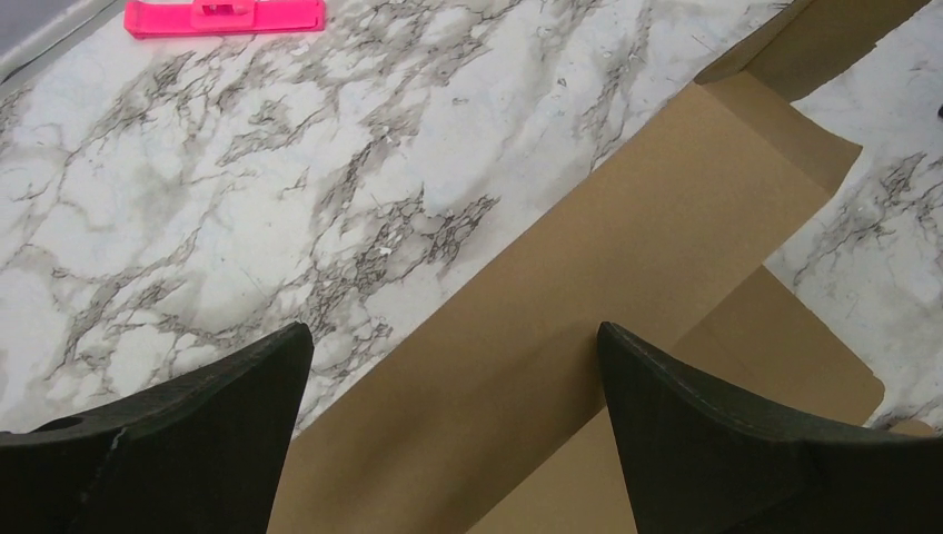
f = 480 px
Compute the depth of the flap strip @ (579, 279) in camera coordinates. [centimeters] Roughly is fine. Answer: It's about 16cm away.
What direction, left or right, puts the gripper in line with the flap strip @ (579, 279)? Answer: It's right for the flap strip @ (579, 279).
